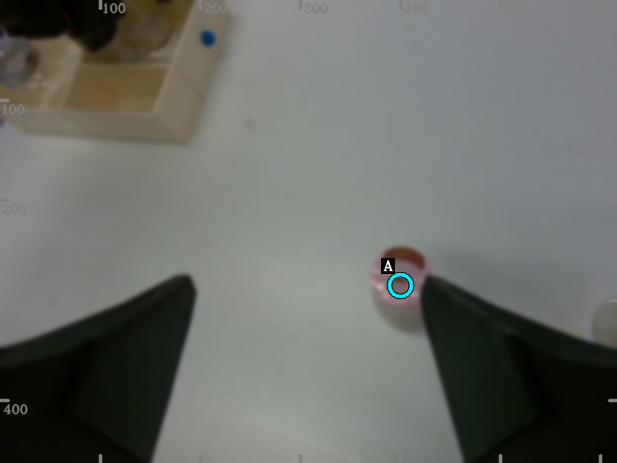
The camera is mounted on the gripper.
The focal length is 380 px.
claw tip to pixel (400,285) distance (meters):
0.155
